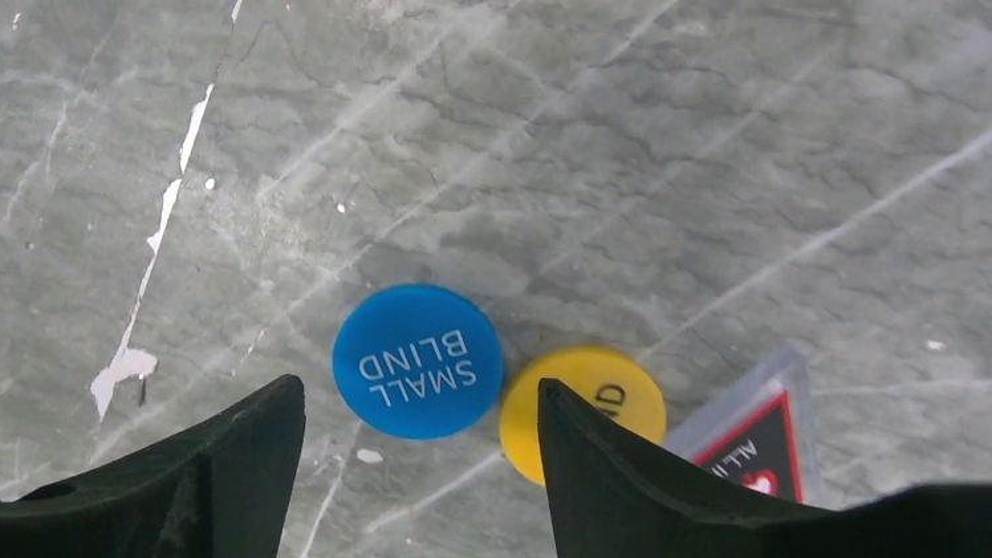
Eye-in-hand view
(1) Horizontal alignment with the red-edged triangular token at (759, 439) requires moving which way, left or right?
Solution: My answer: right.
